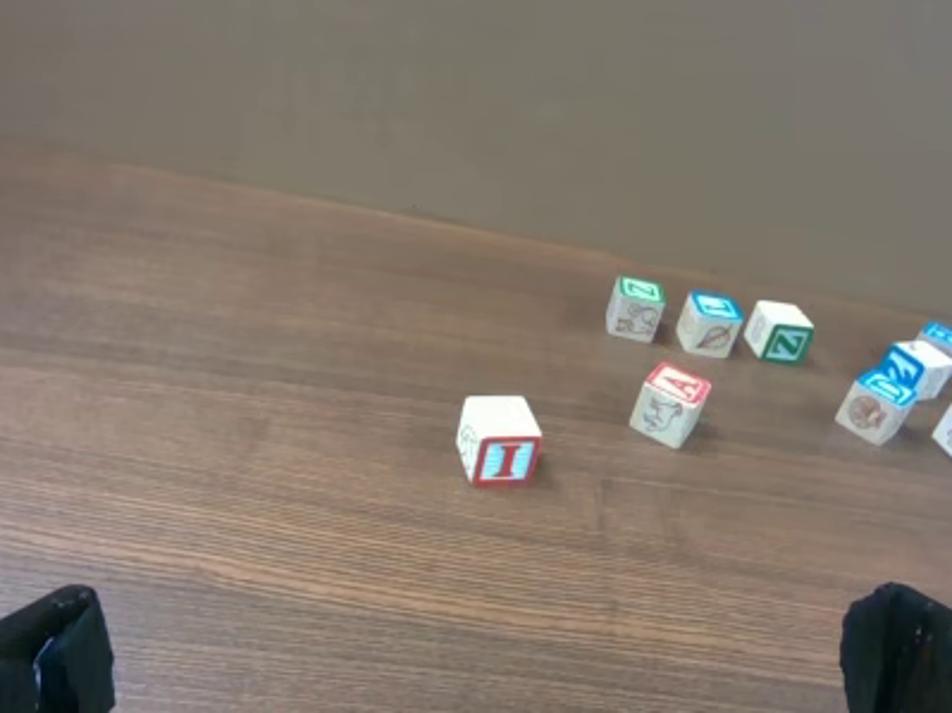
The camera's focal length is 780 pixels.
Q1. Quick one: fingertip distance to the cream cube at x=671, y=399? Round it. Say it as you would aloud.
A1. thirteen inches

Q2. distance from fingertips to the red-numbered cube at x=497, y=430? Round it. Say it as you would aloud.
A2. ten inches

